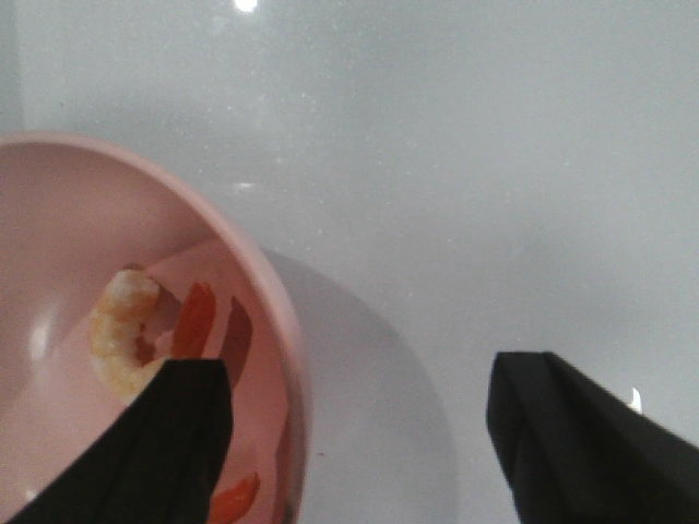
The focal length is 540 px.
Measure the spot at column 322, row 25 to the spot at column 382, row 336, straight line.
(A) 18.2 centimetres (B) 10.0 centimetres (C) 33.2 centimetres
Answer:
B
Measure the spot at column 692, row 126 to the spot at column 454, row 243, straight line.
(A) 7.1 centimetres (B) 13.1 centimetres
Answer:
A
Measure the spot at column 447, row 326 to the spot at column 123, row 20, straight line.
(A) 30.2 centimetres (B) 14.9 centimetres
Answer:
B
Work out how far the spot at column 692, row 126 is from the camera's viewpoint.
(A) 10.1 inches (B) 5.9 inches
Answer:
B
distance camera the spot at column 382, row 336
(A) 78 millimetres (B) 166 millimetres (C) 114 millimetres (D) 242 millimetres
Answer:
B
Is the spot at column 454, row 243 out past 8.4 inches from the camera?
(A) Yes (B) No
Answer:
B
